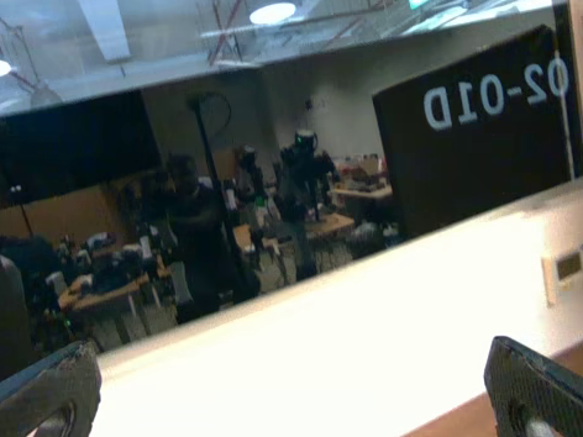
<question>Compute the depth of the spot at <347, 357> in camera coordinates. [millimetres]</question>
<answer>Looks like 806 millimetres.</answer>
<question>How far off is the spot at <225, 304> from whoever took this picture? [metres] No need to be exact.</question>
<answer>The depth is 0.79 metres.</answer>
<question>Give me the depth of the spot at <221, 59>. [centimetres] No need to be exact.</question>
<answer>Depth: 75 centimetres.</answer>
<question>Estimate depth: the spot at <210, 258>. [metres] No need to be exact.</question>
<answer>The spot at <210, 258> sits about 0.77 metres away.</answer>
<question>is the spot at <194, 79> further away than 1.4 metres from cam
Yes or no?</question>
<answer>No.</answer>
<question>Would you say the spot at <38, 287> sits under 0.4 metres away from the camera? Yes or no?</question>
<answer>No.</answer>
